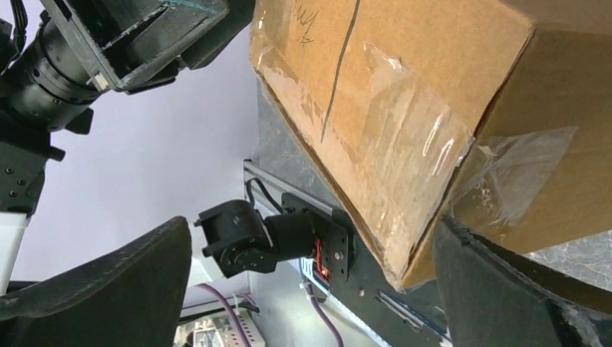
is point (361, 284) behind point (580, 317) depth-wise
Yes
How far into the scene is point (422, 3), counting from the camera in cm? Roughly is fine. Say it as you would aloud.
Fourteen centimetres
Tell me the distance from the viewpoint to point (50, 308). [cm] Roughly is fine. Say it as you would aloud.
Seven centimetres
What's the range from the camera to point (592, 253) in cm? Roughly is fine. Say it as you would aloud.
Twenty-six centimetres
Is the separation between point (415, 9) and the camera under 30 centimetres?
Yes
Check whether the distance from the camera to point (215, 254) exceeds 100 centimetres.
No
